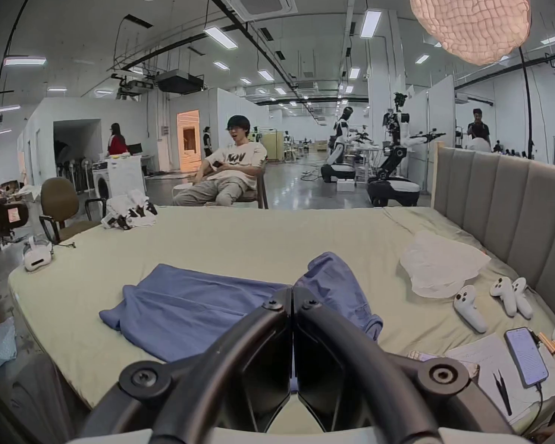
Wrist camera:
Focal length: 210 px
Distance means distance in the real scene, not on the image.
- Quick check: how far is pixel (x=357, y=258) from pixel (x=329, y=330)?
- Approximately 0.632 m.
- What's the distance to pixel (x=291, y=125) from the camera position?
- Approximately 7.140 m.
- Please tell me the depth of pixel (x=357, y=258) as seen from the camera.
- Approximately 0.654 m.
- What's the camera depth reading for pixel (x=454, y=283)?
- Approximately 0.404 m.
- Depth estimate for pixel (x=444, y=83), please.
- Approximately 1.783 m.
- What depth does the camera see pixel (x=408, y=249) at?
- Approximately 0.554 m.
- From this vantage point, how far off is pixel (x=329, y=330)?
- Approximately 0.074 m.
